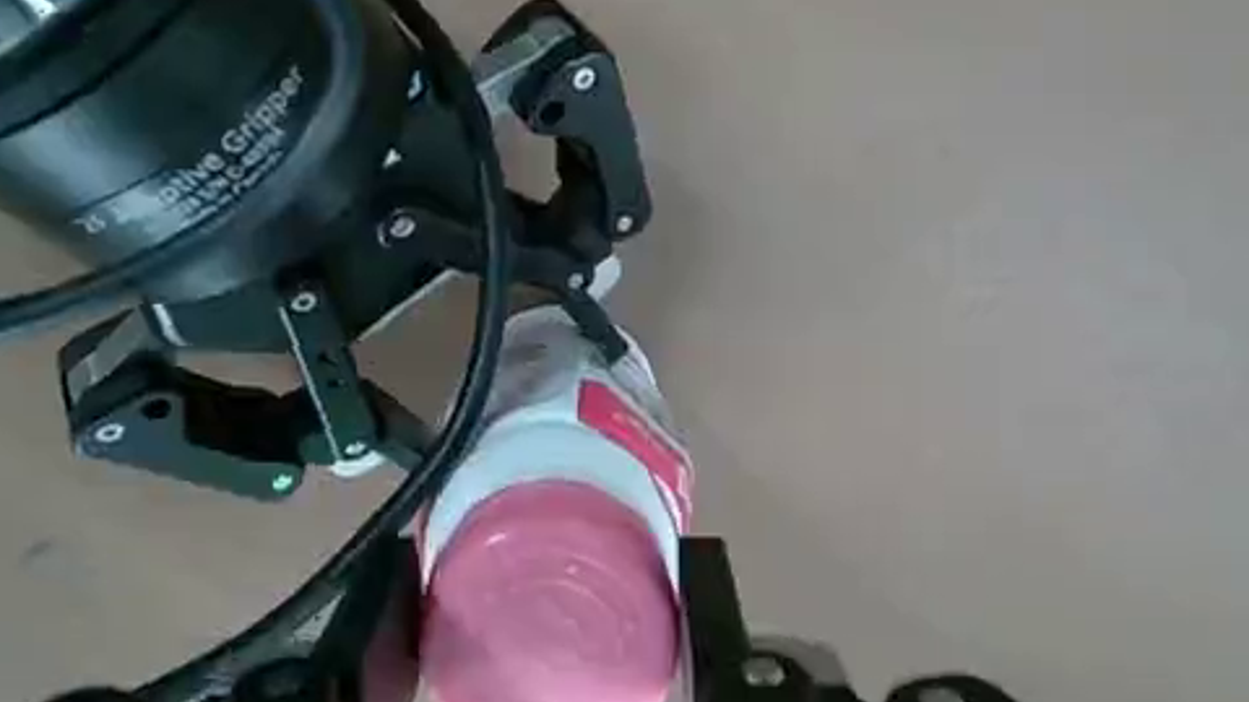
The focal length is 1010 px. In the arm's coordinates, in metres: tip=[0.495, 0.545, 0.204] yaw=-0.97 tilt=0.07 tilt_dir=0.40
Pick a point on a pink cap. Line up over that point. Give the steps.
Pink cap: at (547, 617)
Spot straight below the gripper: (554, 578)
Offset right in the picture: about 0.000 m
Offset up in the picture: about -0.002 m
Picture right, in the arm's axes = (cos(yaw), sin(yaw)) = (cos(-0.97), sin(-0.97)) = (0.565, -0.825)
Picture up, in the arm's axes = (-sin(yaw), cos(yaw)) = (0.825, 0.565)
Move = offset right * picture right + offset up * picture up = 0.000 * (0.565, -0.825) + (-0.002) * (0.825, 0.565) = (-0.002, -0.001) m
Target = tip + move = (0.495, 0.545) + (-0.002, -0.001) = (0.493, 0.544) m
Distance to move = sqrt((-0.002)^2 + (-0.001)^2) = 0.002 m
Lined up before the move (within 0.02 m)? 0.002 < 0.02, so yes
